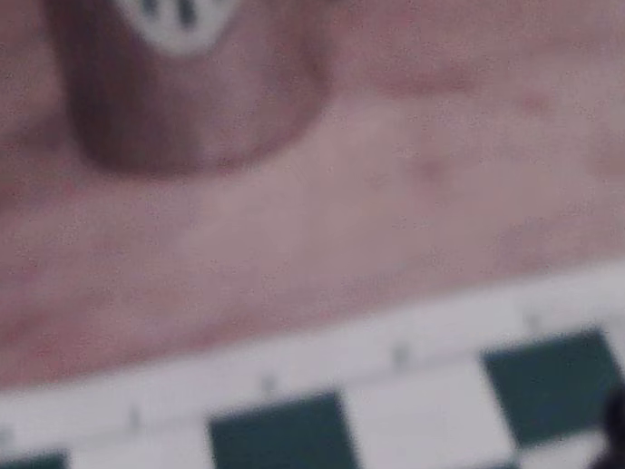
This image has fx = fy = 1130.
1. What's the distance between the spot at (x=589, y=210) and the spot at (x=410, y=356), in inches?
~3.3 in
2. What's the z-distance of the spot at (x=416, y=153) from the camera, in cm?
~37.4 cm
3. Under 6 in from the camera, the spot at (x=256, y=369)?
nope
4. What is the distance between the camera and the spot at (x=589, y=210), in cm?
~34.2 cm
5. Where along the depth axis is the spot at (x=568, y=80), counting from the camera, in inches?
~15.8 in
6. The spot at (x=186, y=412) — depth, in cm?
~29.6 cm
